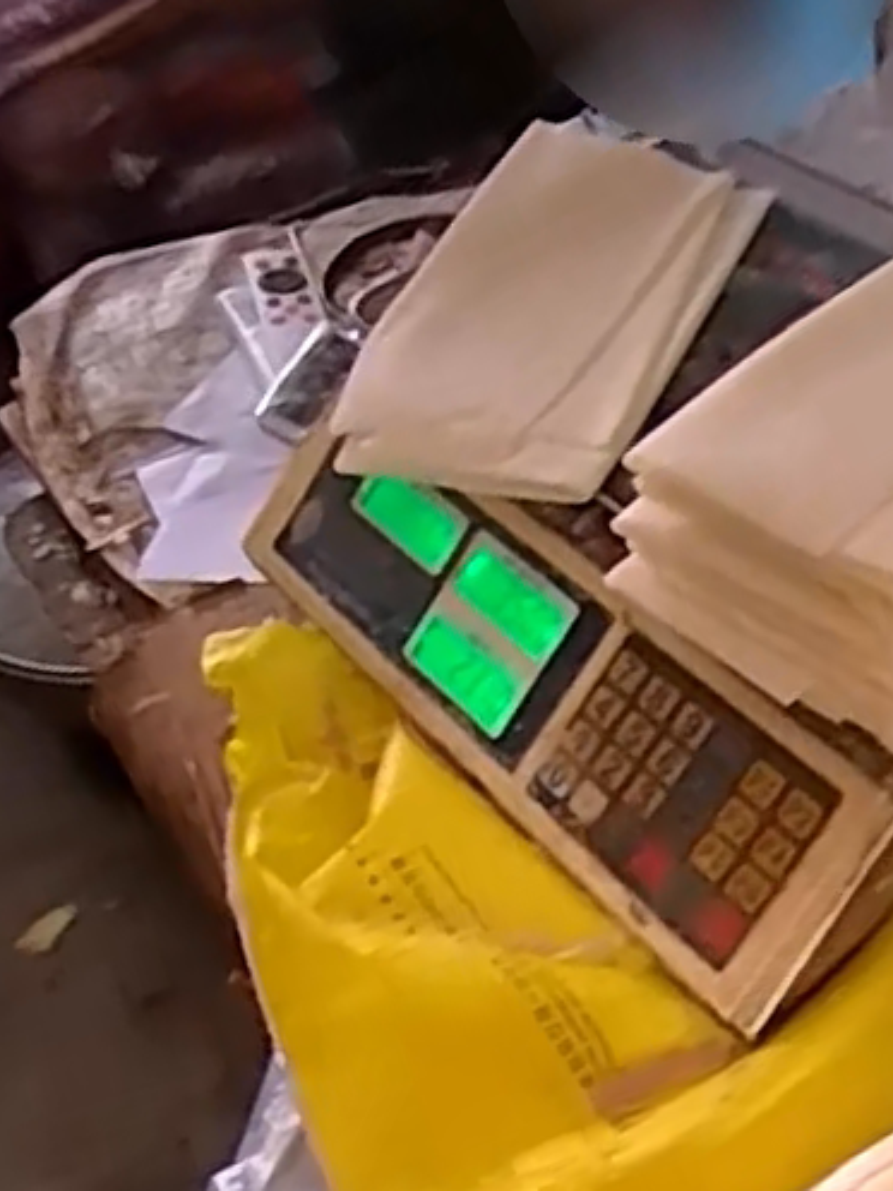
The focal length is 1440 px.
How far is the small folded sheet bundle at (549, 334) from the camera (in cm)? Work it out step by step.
Edges: (644, 139), (440, 486)
Real size ≈ 17.6 cm
Size in the image = √((644 - 440)² + (486 - 139)²) = 403 px
Depth = focal length × real size / size in the image = 1440 × 17.6 / 403 = 62.9 cm
